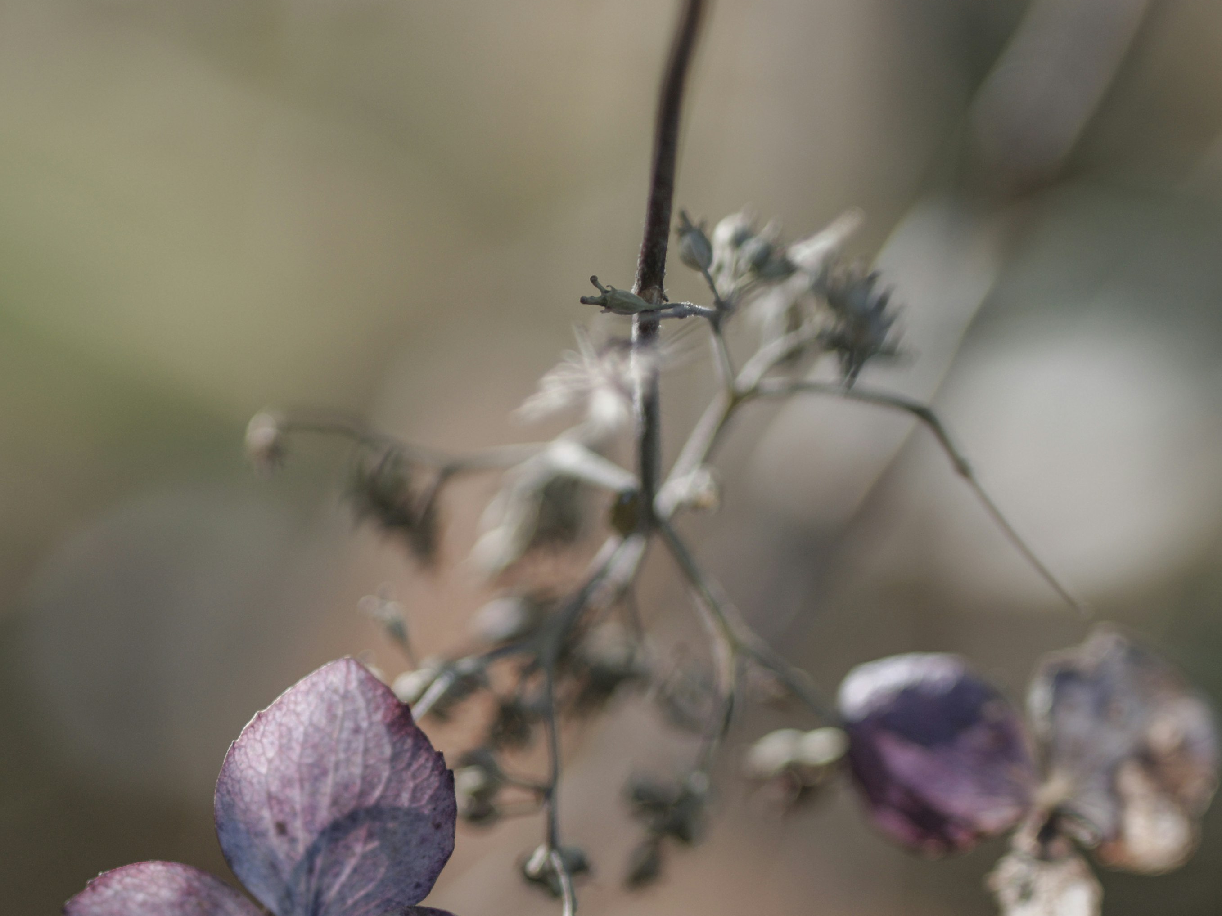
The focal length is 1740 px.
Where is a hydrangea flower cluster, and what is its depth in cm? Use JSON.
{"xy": [548, 658], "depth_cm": 10.6}
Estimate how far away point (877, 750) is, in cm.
10.4
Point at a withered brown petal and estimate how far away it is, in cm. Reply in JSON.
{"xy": [1126, 747], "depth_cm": 10.8}
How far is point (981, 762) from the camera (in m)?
0.103
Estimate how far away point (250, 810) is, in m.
0.085
